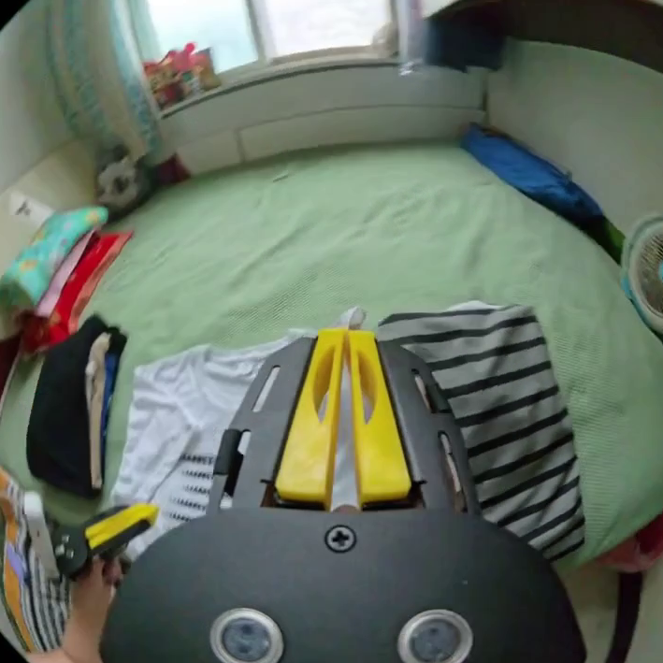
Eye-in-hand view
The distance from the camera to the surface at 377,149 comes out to 105 cm.
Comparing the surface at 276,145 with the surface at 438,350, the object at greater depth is the surface at 276,145.
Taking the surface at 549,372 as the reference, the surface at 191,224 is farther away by 59 cm.
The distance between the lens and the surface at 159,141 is 104 cm.
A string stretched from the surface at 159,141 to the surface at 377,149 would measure 117 cm.
